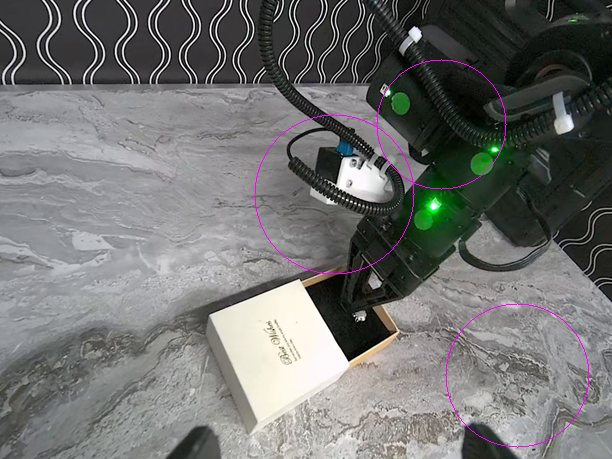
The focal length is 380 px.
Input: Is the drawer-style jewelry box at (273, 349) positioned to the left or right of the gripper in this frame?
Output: left
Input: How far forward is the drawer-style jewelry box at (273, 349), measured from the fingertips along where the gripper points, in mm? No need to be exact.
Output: 182 mm
